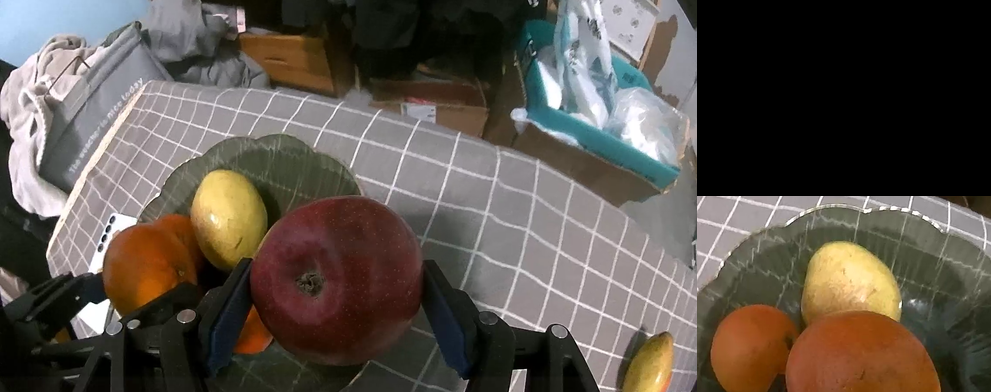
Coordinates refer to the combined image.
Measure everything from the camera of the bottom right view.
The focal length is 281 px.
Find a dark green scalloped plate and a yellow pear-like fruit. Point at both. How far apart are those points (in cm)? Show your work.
Dark green scalloped plate: at (966, 282), depth ≈ 20.9 cm
Yellow pear-like fruit: at (850, 282), depth ≈ 15.5 cm
Difference across the image ≈ 9.0 cm
Depth difference = 20.9 - 15.5 = 5.4 cm
Straight-line distance = sqrt(difference across the image^2 + depth difference^2) = sqrt(9.0^2 + 5.4^2) = 10.5 cm
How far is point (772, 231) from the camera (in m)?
0.186
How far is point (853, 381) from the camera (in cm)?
7.8
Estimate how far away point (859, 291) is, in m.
0.155
